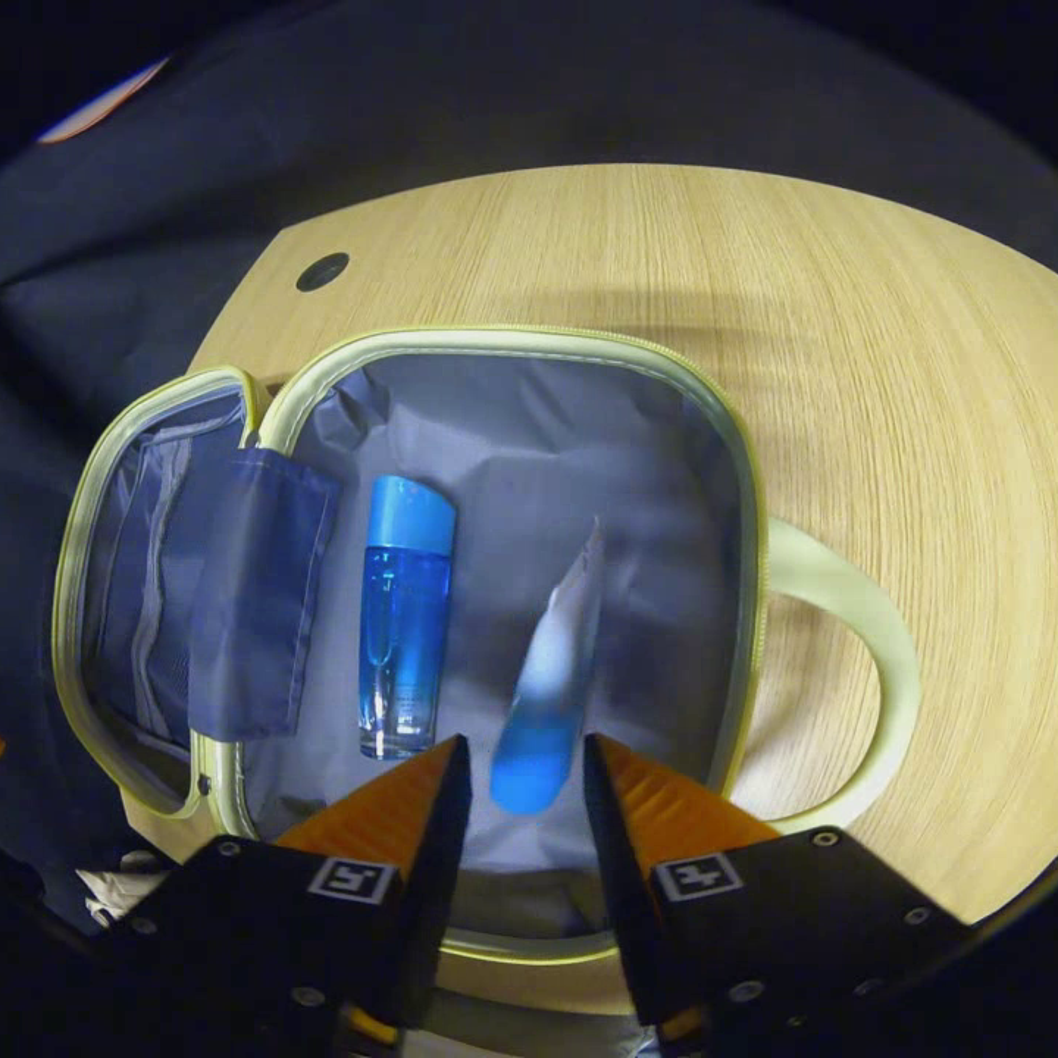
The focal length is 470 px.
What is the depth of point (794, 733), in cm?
17.7
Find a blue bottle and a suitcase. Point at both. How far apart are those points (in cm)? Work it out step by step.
Blue bottle: at (403, 617), depth ≈ 20.7 cm
Suitcase: at (513, 338), depth ≈ 17.9 cm
Offset across the image ≈ 14.3 cm
Depth offset = 20.7 − 17.9 = 2.8 cm
Distance = √(offset across the image² + depth offset²) = √(14.3² + 2.8²) = 14.6 cm
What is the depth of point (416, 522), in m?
0.21
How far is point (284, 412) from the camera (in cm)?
20.6
